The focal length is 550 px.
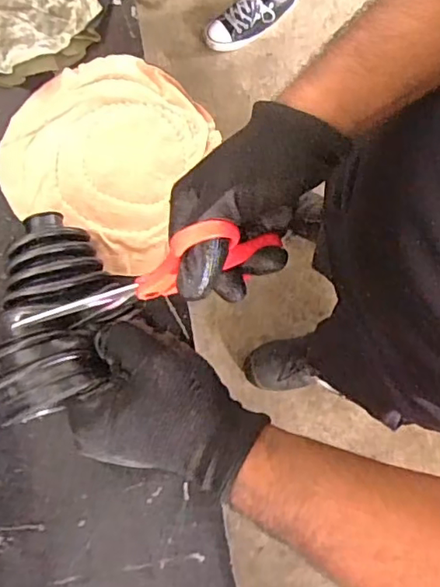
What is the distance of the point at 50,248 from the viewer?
378mm

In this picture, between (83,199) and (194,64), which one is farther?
(194,64)

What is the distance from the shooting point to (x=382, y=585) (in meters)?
0.316

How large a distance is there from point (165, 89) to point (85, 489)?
31.0 cm

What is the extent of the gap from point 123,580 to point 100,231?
244mm

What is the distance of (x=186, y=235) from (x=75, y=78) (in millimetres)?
243

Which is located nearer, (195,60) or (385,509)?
(385,509)

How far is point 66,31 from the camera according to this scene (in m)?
0.442

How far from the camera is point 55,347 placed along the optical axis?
1.215 ft

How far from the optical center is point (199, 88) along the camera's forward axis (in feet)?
4.547

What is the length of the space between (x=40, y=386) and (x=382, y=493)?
0.212 metres

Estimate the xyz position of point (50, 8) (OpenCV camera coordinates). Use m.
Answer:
(-0.146, -0.245, 0.444)

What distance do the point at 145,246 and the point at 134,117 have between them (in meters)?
0.108

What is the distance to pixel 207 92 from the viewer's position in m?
1.396

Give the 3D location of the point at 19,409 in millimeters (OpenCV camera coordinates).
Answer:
(-123, 68, 364)

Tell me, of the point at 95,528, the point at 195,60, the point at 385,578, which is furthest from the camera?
the point at 195,60

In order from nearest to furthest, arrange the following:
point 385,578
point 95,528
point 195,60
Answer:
point 385,578 < point 95,528 < point 195,60

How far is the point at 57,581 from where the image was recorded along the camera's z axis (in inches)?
16.69

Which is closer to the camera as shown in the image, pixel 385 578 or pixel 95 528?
pixel 385 578

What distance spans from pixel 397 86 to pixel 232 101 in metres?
1.198

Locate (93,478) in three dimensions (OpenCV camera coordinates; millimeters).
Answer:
(-90, 128, 430)

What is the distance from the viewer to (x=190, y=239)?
0.919ft

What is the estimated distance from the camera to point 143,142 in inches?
17.15
